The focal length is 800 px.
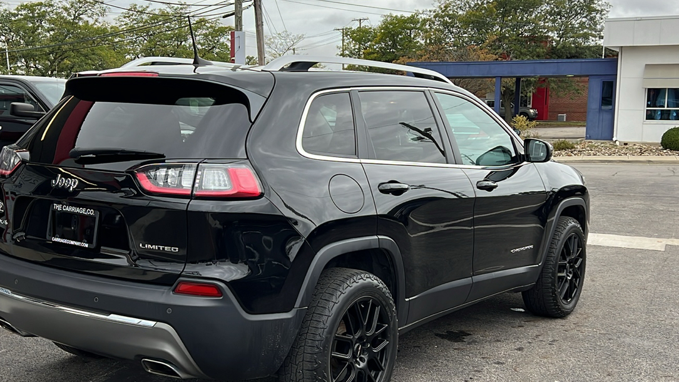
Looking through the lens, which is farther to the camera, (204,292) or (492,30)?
(492,30)

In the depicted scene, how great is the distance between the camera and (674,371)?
4.89 metres

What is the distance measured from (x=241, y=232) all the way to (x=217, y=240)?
11 cm

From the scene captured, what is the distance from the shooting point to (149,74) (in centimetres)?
376

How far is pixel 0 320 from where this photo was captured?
3.85 meters

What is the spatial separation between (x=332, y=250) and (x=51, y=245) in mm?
1303

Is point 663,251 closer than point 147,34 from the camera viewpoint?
Yes

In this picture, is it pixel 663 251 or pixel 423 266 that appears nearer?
pixel 423 266

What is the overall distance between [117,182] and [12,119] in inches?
332

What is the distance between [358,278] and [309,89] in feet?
3.11

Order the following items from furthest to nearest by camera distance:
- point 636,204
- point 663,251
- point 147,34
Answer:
1. point 147,34
2. point 636,204
3. point 663,251

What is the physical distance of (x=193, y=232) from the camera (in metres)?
3.30

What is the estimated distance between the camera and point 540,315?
19.8ft

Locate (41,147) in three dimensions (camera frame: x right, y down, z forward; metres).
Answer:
(-1.49, -0.22, 3.93)

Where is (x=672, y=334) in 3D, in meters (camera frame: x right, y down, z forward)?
(2.31, 0.99, 5.72)

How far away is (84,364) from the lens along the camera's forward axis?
467 cm

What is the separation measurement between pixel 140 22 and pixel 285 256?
5972cm

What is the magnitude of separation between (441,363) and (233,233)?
6.92ft

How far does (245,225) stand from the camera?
3.35m

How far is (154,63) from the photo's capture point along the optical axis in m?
4.35

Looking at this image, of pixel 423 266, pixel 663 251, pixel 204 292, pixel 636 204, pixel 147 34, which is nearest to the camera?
pixel 204 292

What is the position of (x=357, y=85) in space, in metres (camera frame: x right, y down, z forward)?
(0.09, -0.55, 4.25)

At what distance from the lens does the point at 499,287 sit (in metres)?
5.25
